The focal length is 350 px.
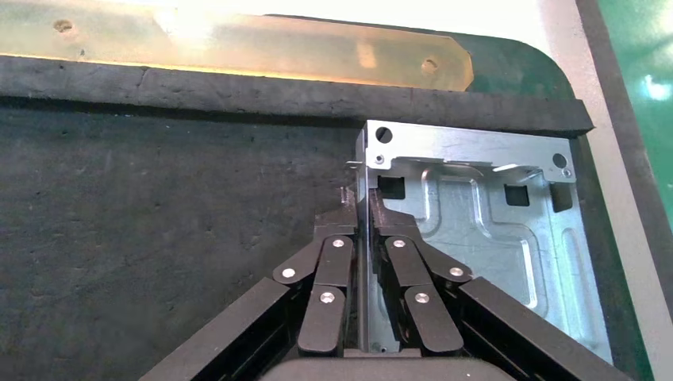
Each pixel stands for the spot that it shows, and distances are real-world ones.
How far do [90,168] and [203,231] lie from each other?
0.055 metres

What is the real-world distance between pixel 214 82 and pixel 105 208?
72mm

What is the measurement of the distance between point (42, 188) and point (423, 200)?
0.162m

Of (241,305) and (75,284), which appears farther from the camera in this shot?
(75,284)

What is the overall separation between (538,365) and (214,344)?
0.070 meters

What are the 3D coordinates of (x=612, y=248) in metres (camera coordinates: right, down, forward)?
(0.136, 0.027, 0.171)

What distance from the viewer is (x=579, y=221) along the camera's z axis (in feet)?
0.545

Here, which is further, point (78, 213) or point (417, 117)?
point (417, 117)

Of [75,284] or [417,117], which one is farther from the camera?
[417,117]

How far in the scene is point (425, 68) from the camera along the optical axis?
19.0 centimetres

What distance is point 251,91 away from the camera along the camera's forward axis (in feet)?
0.531

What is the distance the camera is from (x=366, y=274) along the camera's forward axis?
138mm

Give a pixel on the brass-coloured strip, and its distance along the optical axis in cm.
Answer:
[237, 48], 17.3 cm

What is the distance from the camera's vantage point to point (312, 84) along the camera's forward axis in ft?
0.550

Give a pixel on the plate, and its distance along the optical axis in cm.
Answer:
(476,214), 16.4 cm

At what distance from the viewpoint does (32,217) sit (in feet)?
0.447

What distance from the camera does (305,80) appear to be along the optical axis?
0.550ft

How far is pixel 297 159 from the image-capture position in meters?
0.162

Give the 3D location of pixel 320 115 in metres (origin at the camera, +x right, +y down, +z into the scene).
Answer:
(-0.009, -0.037, 0.164)
